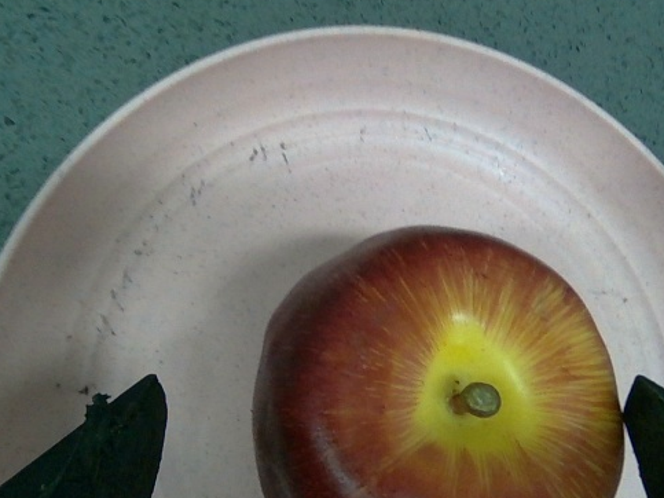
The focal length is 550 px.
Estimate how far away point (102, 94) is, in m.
0.176
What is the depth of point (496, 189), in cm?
19.0
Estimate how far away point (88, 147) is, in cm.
13.8
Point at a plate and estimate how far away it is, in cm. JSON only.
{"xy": [244, 220], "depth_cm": 16.6}
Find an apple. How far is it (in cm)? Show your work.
Pixel: (437, 418)
Edges: (253, 423), (620, 423)
Size in the image = 620 − 253 = 367 px
True size ≈ 6.8 cm
Depth = focal length × true size ÷ size in the image = 550 × 6.8 ÷ 367 = 10.2 cm
